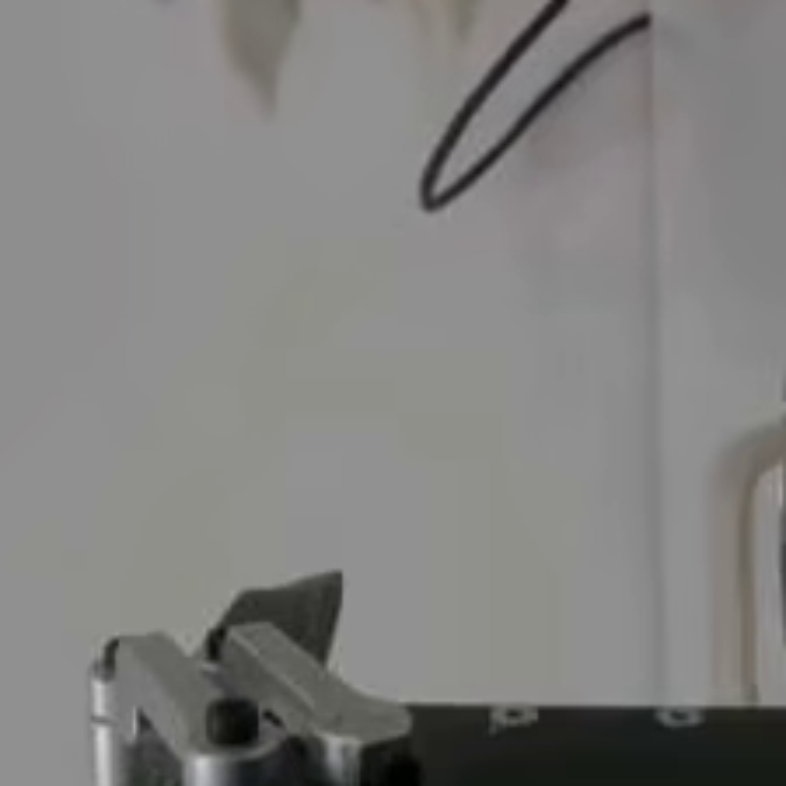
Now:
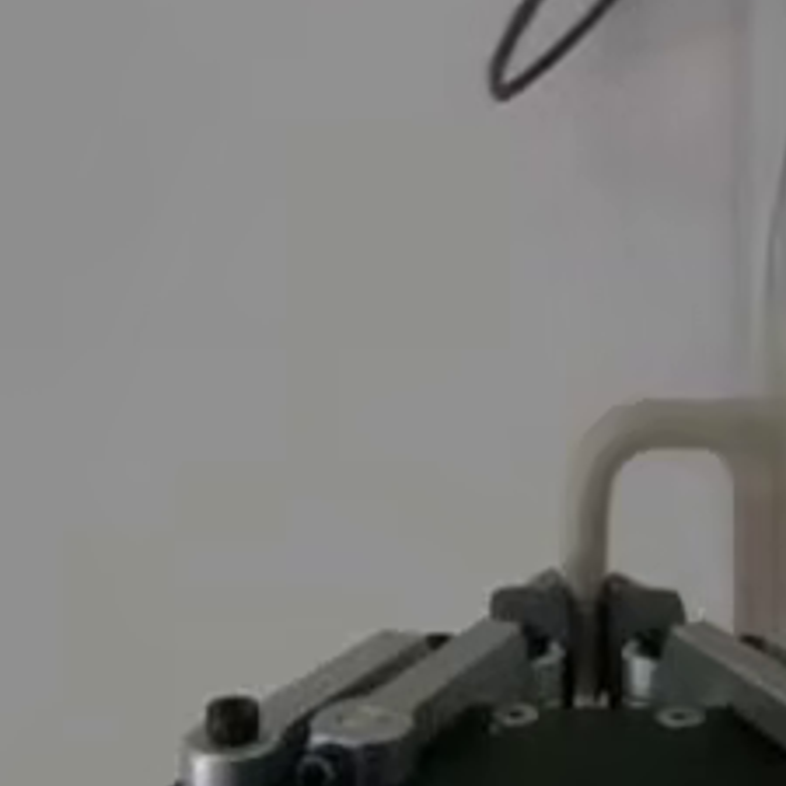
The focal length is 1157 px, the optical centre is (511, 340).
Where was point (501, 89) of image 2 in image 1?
[431, 201]
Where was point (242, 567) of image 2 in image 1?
[190, 648]
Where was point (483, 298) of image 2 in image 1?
[417, 391]
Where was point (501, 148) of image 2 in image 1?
[439, 248]
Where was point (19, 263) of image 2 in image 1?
out of view
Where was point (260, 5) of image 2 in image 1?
[208, 122]
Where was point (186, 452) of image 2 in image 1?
[137, 539]
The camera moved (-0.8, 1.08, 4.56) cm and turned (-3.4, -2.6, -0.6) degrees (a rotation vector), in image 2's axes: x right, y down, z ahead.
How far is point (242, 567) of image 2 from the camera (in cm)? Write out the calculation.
In image 1: (190, 648)
Lens distortion: small
Corrected for the turn = (190, 648) rotated by (3.4, 2.6, 0.6) degrees = (247, 569)
Disparity in x = 247 - 242 = 5 px, too small to triangulate
Depth by eye ≈ 55.5 cm
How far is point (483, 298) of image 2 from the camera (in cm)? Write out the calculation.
In image 1: (417, 391)
Lens distortion: small
Corrected for the turn = (417, 391) rotated by (3.4, 2.6, 0.6) degrees = (470, 322)
Disparity in y = 322 - 298 = 24 px
Pixels from centre = 322 - 340 = -18 px
Depth = (focal length × move down - pixels from centre × move ahead) / disparity = (1157 × 1.08 - (-18) × 4.56) / 24 = (1249.56 - (-82.08)) / 24 = 1331.64 / 24 = 55.5 cm
